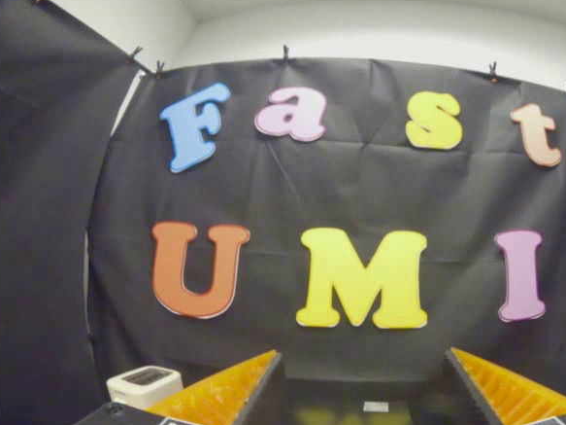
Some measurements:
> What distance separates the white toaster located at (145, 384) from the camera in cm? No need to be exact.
About 59cm from the camera.
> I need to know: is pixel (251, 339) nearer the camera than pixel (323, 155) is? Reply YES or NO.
YES
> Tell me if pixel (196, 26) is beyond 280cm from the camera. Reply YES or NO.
NO
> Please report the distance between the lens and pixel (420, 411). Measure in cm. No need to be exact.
Pixel (420, 411) sits about 61cm away.
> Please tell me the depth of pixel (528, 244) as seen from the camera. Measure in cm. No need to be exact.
I'd estimate 67cm.
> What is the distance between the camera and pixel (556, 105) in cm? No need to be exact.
76cm.
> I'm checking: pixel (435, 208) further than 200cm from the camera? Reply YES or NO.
NO
